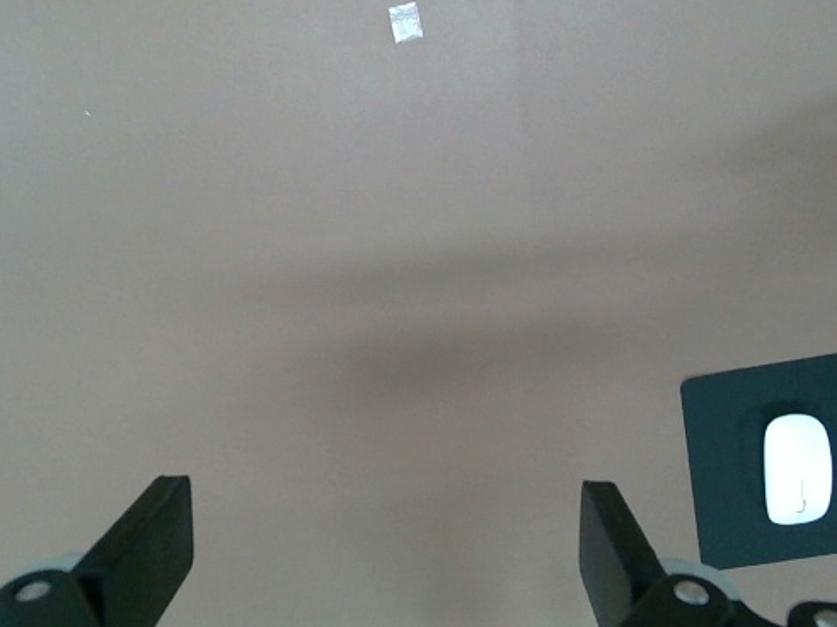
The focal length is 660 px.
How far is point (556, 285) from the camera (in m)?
0.600
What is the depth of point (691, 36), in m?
0.555
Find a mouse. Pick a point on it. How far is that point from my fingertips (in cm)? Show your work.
Where the fingertips would meet: pixel (388, 495), depth ≈ 16.4 cm
Mouse: pixel (796, 442), depth ≈ 60.7 cm
Ahead = object depth - fingertip depth = 60.7 - 16.4 = 44.3 cm
Right of the fingertips ≈ 35.0 cm
Down from the fingertips ≈ 11.9 cm
Straight-line distance = sqrt(ahead^2 + right^2 + down^2) = sqrt(44.3^2 + 35.0^2 + 11.9^2) = 57.7 cm
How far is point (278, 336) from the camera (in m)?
0.619
